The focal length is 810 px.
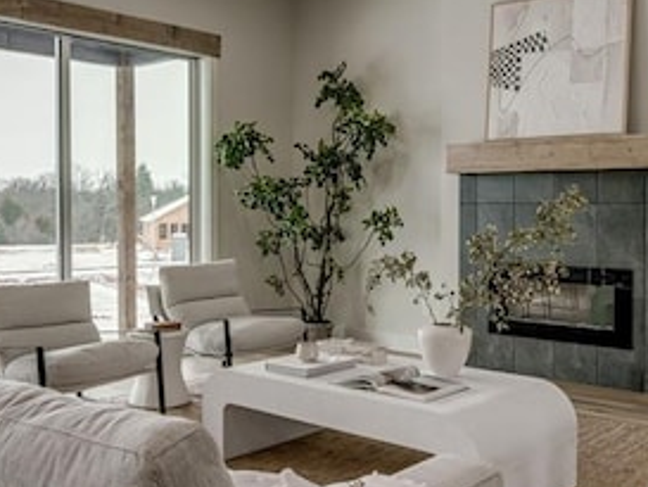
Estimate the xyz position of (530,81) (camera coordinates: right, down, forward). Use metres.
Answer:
(1.42, -1.11, 5.43)

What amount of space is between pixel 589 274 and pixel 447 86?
5.79ft

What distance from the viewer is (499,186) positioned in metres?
5.63

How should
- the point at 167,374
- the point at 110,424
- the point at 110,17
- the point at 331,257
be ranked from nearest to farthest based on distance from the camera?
the point at 110,424
the point at 167,374
the point at 110,17
the point at 331,257

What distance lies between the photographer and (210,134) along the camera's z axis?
21.3 ft

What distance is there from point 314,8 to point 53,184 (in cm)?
286

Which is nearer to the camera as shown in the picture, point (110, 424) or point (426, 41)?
point (110, 424)

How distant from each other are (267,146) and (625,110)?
3.00m

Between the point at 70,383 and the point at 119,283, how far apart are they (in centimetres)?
205

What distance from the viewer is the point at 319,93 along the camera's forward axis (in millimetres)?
7022

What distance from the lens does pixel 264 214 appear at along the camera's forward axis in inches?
272

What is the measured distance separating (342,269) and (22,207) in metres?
2.67

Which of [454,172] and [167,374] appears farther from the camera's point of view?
[454,172]

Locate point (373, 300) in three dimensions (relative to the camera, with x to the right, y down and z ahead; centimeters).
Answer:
(43, 47, 681)

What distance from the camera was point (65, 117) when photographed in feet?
18.4

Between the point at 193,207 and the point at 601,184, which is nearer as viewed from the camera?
the point at 601,184

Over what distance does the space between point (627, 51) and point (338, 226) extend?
9.19 ft

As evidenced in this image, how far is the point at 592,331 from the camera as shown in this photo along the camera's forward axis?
17.1 ft

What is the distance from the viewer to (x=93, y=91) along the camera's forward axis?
5.82 m

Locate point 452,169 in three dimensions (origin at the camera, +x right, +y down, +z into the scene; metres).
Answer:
(0.93, -0.54, 5.78)

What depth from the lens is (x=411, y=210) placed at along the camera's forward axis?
6.52 m

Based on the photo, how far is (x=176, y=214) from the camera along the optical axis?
641 cm

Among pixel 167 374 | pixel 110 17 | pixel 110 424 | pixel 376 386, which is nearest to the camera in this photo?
pixel 110 424
